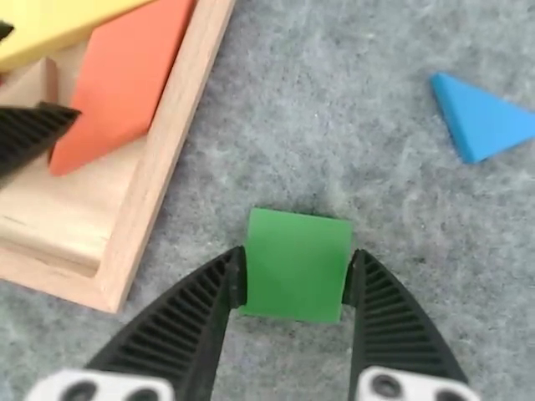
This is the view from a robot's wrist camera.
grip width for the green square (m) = 0.034
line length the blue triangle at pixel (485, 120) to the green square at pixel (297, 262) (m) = 0.084
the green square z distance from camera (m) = 0.129
